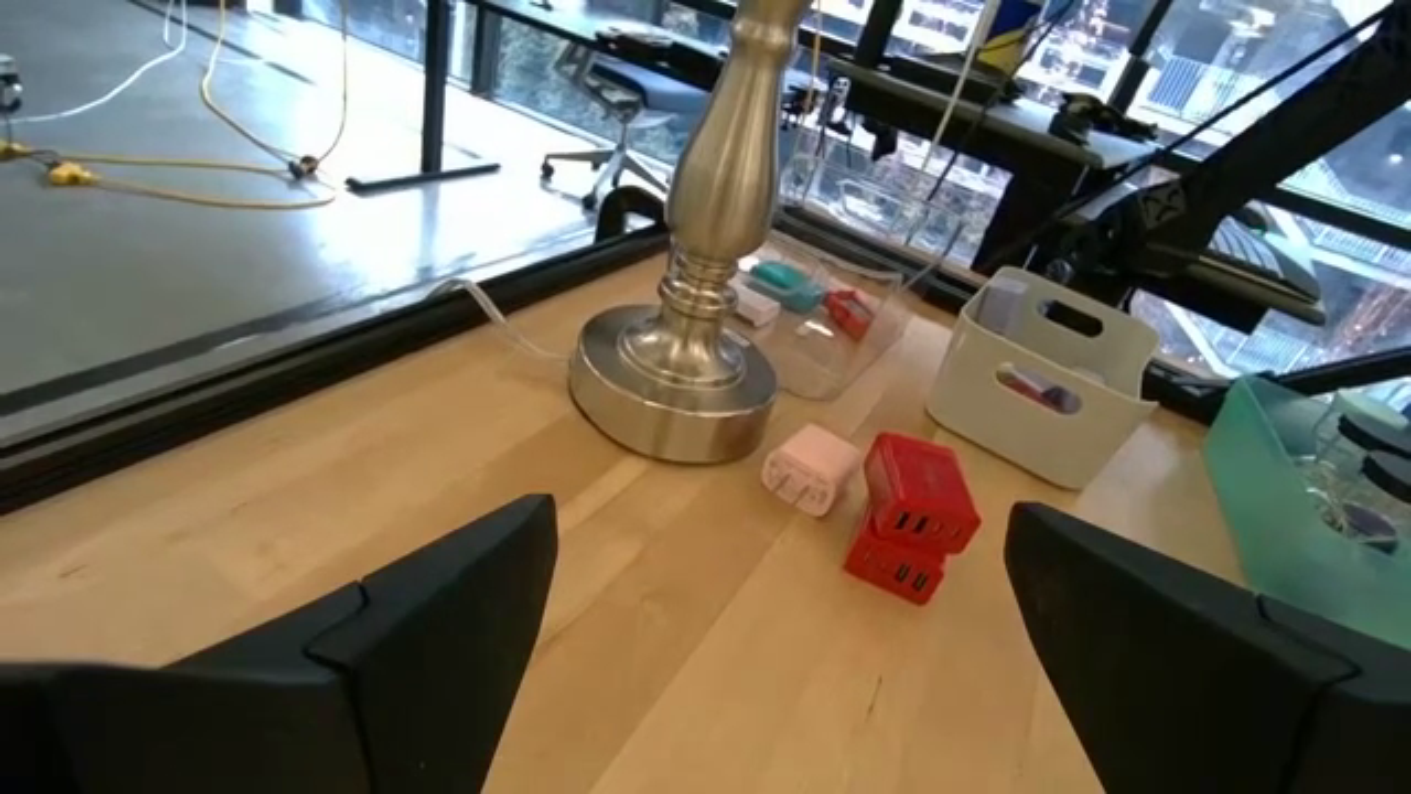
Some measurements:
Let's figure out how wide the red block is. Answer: about 0.049 metres
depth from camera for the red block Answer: about 0.343 metres
